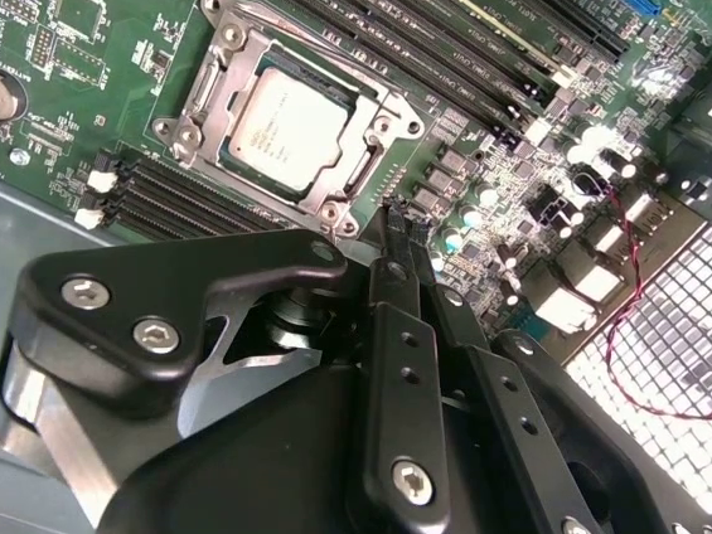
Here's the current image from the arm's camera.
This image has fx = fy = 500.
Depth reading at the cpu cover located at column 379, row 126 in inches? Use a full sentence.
From the viewpoint of this photo, the cpu cover located at column 379, row 126 is 8.3 in away.
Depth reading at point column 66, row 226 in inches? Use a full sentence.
From the viewpoint of this photo, point column 66, row 226 is 9.2 in away.
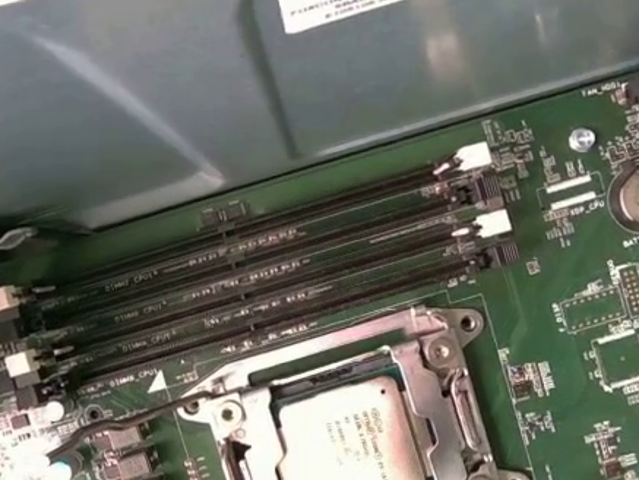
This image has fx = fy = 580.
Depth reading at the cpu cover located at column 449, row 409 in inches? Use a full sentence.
From the viewpoint of this photo, the cpu cover located at column 449, row 409 is 7.0 in away.
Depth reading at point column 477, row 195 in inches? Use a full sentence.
From the viewpoint of this photo, point column 477, row 195 is 6.7 in away.
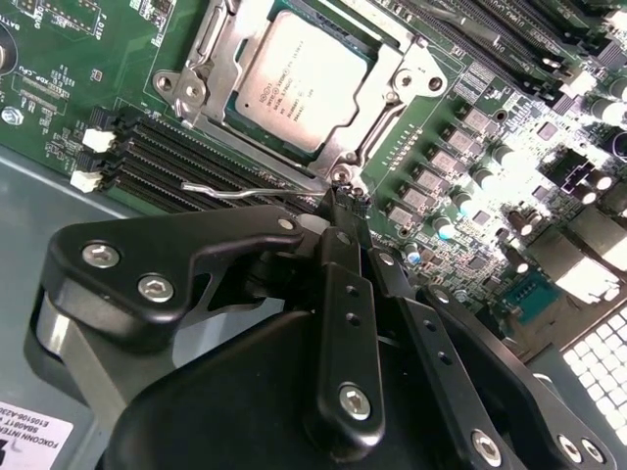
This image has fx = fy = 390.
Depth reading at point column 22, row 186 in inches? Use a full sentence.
From the viewpoint of this photo, point column 22, row 186 is 6.7 in away.
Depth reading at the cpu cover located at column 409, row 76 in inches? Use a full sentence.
From the viewpoint of this photo, the cpu cover located at column 409, row 76 is 5.9 in away.
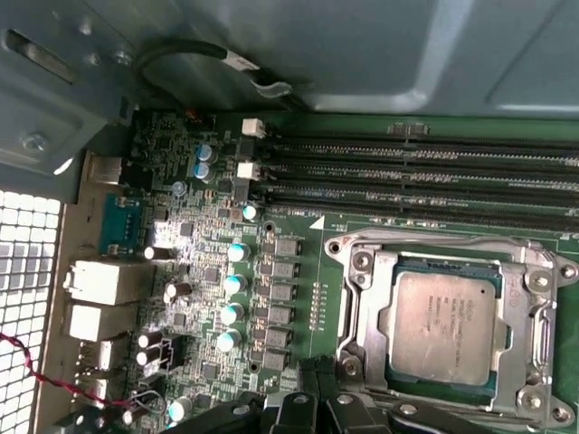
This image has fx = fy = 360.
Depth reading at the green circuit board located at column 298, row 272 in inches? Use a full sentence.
From the viewpoint of this photo, the green circuit board located at column 298, row 272 is 6.6 in away.
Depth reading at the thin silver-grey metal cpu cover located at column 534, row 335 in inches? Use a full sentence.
From the viewpoint of this photo, the thin silver-grey metal cpu cover located at column 534, row 335 is 5.5 in away.
